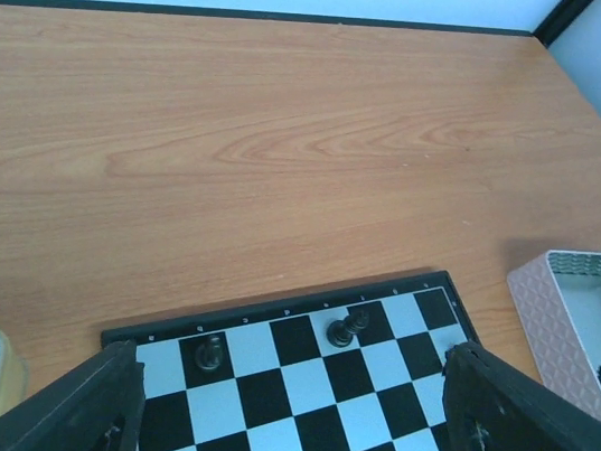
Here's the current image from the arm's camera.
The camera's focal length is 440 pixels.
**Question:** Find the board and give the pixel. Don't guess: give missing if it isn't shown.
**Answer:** <303, 413>

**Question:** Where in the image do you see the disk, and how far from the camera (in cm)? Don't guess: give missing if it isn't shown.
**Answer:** missing

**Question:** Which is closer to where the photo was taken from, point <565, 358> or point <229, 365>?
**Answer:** point <229, 365>

